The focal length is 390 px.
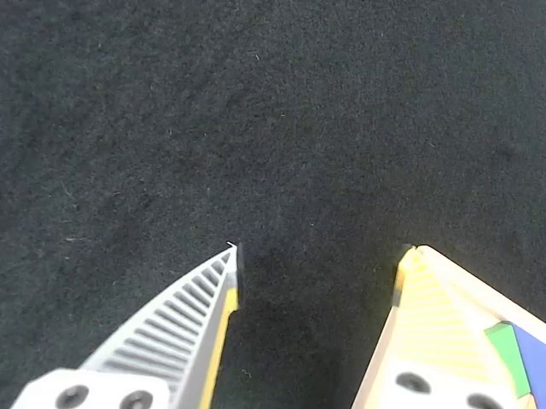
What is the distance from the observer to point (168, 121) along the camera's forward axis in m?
0.171

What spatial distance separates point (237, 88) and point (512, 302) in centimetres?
18.6

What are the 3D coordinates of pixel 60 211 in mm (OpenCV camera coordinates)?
(-80, 5, 153)

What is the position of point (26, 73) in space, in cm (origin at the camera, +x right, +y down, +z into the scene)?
(-9.6, -5.1, 15.7)

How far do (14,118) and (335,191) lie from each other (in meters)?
0.142

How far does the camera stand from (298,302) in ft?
0.579

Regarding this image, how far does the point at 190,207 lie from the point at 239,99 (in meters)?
0.057

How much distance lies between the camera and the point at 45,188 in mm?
153

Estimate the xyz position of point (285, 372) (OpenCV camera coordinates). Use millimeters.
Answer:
(9, 76, 170)

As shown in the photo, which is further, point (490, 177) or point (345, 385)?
point (490, 177)

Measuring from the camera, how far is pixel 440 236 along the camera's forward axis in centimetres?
20.6

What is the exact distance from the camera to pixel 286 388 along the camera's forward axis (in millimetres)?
169

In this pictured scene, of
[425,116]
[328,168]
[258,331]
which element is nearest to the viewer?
[258,331]

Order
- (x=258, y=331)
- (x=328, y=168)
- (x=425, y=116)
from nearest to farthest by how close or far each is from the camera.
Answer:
(x=258, y=331), (x=328, y=168), (x=425, y=116)

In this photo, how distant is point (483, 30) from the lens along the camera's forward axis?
9.41 inches

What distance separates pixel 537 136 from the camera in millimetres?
239

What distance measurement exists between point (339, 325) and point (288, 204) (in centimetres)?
6.1

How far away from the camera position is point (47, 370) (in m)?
0.144

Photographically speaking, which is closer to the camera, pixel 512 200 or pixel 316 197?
pixel 316 197

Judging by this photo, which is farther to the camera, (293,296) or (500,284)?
(500,284)

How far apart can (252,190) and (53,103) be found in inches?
3.54

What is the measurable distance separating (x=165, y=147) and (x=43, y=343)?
89 mm

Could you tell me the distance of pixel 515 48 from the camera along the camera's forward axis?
0.245 m
